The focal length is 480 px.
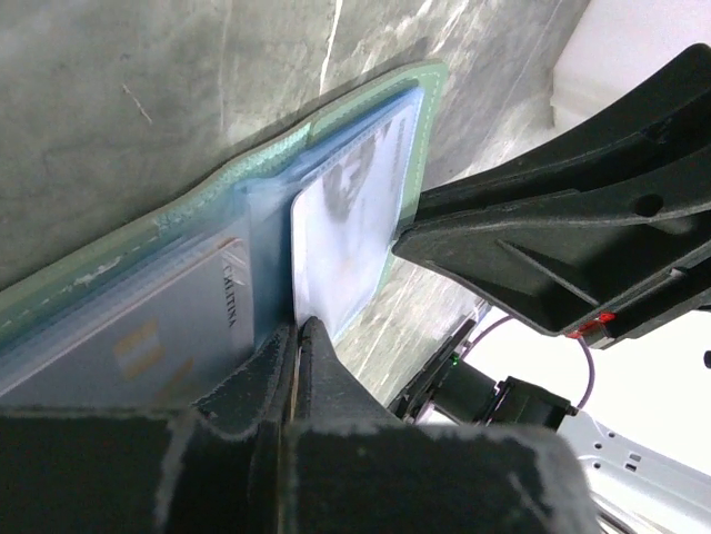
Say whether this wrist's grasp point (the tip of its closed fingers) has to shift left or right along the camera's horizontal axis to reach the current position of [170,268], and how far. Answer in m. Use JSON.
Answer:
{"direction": "left", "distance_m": 0.017}

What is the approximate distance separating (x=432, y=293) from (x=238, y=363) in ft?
0.788

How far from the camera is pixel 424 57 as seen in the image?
0.148 m

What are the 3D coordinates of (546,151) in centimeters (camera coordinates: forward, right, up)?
(17.7, 6.8, 4.1)

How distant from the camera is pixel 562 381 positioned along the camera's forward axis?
0.803 meters

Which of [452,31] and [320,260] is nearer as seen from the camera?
[320,260]

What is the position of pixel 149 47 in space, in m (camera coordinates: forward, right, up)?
(0.069, -0.031, 0.033)

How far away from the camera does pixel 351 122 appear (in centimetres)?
12.3

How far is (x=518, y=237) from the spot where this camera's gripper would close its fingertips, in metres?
0.082

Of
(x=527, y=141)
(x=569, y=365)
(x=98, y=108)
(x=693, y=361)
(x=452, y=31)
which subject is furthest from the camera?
(x=569, y=365)

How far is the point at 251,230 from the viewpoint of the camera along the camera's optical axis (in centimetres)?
10.1

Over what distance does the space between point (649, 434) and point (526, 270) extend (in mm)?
732

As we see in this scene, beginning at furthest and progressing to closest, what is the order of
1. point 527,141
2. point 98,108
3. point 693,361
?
point 693,361 > point 527,141 > point 98,108

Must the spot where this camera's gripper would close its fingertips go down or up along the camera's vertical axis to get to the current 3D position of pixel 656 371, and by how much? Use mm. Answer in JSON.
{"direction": "down", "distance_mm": 133}

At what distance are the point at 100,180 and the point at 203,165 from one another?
22mm

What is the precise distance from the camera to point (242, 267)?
0.102 meters

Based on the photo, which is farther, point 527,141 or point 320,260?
point 527,141

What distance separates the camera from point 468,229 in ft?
0.551

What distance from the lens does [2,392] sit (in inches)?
2.53

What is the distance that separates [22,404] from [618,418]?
0.871 metres

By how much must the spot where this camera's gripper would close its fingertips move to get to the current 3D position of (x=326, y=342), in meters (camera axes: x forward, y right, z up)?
(-0.030, 0.009, 0.000)

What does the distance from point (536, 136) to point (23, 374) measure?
0.370 meters

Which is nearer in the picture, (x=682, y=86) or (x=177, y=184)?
(x=177, y=184)

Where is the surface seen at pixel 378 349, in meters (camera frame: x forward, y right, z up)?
(0.292, 0.013, -0.050)

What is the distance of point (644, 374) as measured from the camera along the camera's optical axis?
728 mm

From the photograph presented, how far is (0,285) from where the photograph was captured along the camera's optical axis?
0.220 feet
